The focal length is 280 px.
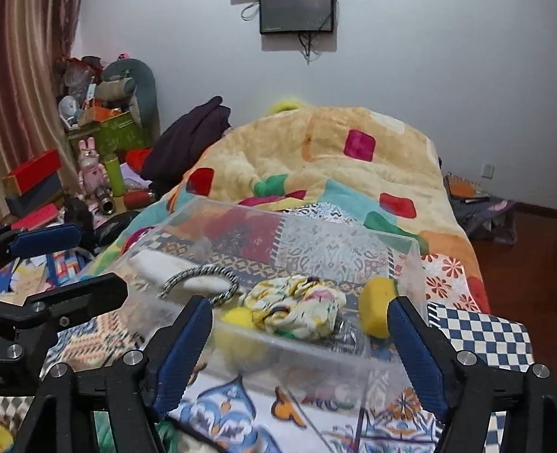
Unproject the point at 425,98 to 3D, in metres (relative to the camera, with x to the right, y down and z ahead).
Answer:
(0.805, -0.719, 1.305)

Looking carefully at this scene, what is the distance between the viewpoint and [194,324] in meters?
0.10

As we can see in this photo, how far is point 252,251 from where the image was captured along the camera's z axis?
0.35 meters

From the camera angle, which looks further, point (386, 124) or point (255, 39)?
point (255, 39)

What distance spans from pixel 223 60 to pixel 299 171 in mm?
1216

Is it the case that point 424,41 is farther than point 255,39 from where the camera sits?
No

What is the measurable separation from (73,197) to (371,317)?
0.92m

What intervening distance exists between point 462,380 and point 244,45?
172.3cm

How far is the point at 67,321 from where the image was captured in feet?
0.29

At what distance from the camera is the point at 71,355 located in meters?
0.21

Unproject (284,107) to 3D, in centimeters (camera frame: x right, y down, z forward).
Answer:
(2.5, -68.6, 152.5)

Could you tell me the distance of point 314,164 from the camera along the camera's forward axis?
0.71 metres

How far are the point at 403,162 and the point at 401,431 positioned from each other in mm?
714

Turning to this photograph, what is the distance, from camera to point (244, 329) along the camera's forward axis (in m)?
0.17

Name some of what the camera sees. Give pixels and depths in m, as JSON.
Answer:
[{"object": "patterned bed quilt", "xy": [397, 452], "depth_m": 0.146}]

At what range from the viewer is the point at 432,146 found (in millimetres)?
780

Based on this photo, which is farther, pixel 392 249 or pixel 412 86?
pixel 412 86

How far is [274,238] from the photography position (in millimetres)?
328
